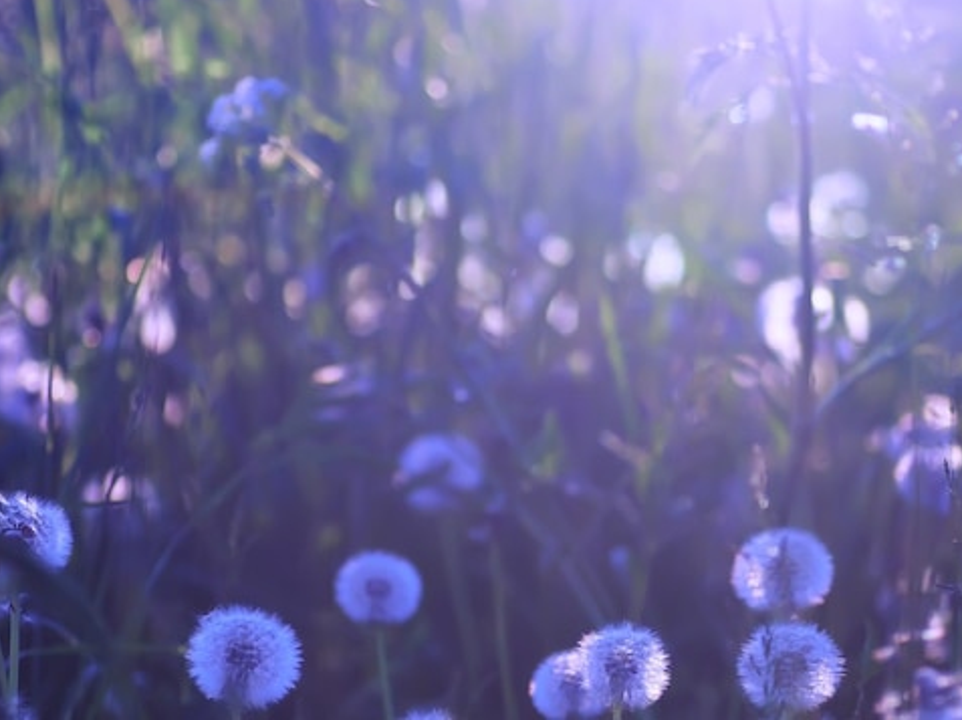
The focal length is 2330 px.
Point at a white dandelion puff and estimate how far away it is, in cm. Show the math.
Pixel: (243, 656)
Endpoints: (190, 642), (297, 670)
Size in pixels = √((297 - 190)² + (670 - 642)²) = 111 px
Actual size ≈ 4.3 cm
Distance from the camera = focal length · actual size / size in pixels = 2330 · 4.3 / 111 = 90.3 cm
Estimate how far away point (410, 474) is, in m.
1.18
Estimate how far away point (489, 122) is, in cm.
137.6
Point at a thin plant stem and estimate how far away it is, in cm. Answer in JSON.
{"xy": [803, 176], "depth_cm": 105.3}
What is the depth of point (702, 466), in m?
1.22
